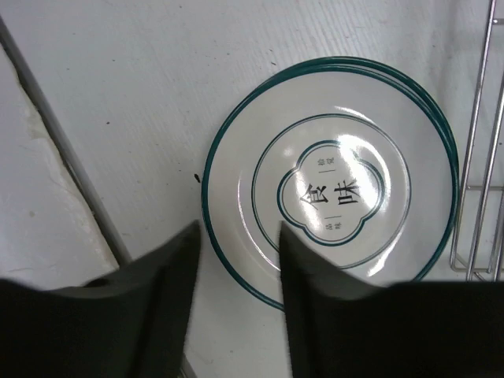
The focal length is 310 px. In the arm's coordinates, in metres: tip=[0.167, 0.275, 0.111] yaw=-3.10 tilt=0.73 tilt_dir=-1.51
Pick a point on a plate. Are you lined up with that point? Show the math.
Plate: at (339, 150)
Going straight down, the gripper lands at: (246, 195)
Gap right in the image ≈ 0.071 m
Gap up in the image ≈ 0.036 m
Image right, in the arm's axes = (cos(yaw), sin(yaw)) = (cos(-3.10), sin(-3.10)) = (-0.999, -0.042)
Image up, in the arm's axes = (-sin(yaw), cos(yaw)) = (0.042, -0.999)
Move = gap right × image right + gap up × image up = 0.071 × (-0.999, -0.042) + 0.036 × (0.042, -0.999) = (-0.069, -0.039) m
Target = tip + move = (0.167, 0.275) + (-0.069, -0.039) = (0.098, 0.236) m
Distance to move = √((-0.069)² + (-0.039)²) = 0.079 m
Lined up (within 0.02 m)? 0.079 ≥ 0.02, so no
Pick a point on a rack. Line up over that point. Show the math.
Rack: at (491, 272)
Going straight down, the gripper lands at: (246, 195)
Gap right in the image ≈ 0.204 m
Gap up in the image ≈ -0.064 m
Image right, in the arm's axes = (cos(yaw), sin(yaw)) = (cos(-3.10), sin(-3.10)) = (-0.999, -0.042)
Image up, in the arm's axes = (-sin(yaw), cos(yaw)) = (0.042, -0.999)
Move = gap right × image right + gap up × image up = 0.204 × (-0.999, -0.042) + (-0.064) × (0.042, -0.999) = (-0.206, 0.055) m
Target = tip + move = (0.167, 0.275) + (-0.206, 0.055) = (-0.039, 0.330) m
Distance to move = √((-0.206)² + 0.055²) = 0.213 m
Lined up to begin with (within 0.02 m)? 0.213 ≥ 0.02, so no
